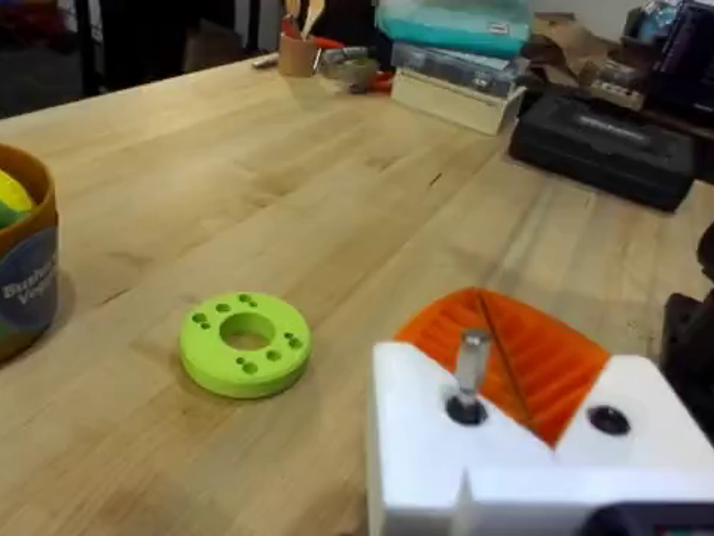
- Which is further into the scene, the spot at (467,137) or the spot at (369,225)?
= spot at (467,137)
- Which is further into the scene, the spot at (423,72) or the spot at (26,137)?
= spot at (423,72)
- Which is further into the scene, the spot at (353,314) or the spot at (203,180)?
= spot at (203,180)
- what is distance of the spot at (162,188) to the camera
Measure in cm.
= 49.4
